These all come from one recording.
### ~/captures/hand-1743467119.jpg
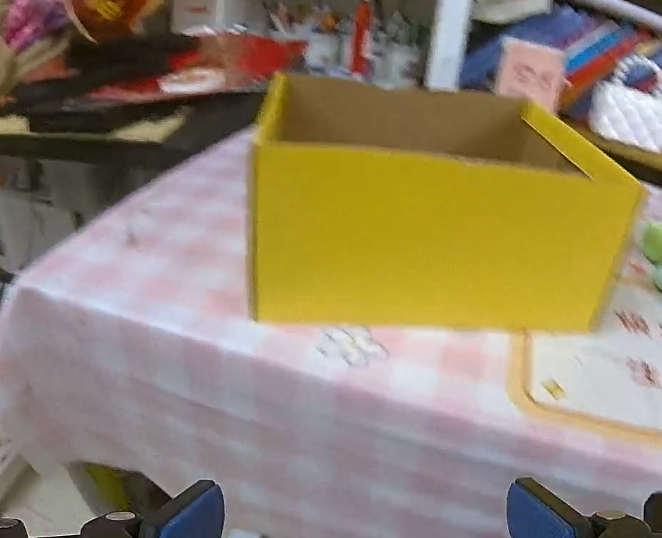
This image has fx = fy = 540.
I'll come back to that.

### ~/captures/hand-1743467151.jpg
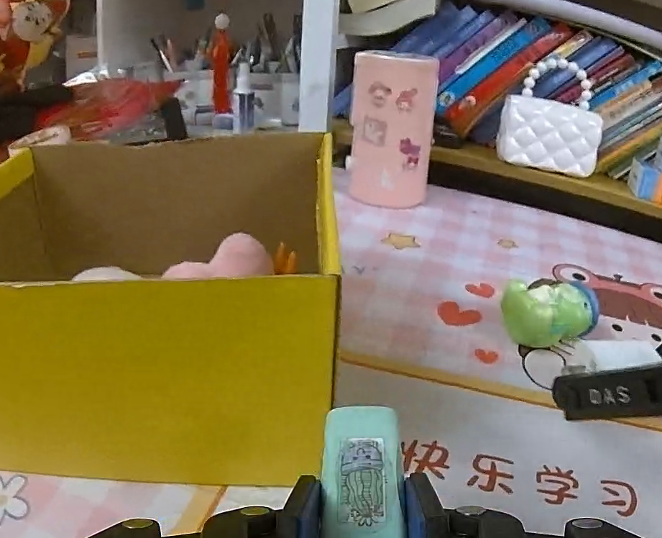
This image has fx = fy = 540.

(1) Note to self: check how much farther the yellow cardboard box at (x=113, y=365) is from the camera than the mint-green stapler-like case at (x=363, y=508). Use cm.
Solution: 8.8
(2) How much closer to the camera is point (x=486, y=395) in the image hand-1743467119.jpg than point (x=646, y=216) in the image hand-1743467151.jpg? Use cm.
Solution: 30.0
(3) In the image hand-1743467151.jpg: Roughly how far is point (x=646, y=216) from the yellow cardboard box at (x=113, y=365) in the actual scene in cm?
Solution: 63.2
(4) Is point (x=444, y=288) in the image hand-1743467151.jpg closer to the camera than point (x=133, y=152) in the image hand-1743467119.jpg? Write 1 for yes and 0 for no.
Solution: 1
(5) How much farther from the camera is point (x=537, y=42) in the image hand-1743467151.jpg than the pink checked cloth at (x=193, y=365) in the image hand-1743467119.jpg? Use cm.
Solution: 28.4
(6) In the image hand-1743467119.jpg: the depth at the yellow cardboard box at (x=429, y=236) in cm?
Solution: 30.6
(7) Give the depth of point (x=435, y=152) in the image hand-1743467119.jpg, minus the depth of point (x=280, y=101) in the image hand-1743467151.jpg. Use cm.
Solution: -34.4
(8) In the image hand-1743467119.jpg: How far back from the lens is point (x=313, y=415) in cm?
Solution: 31.0
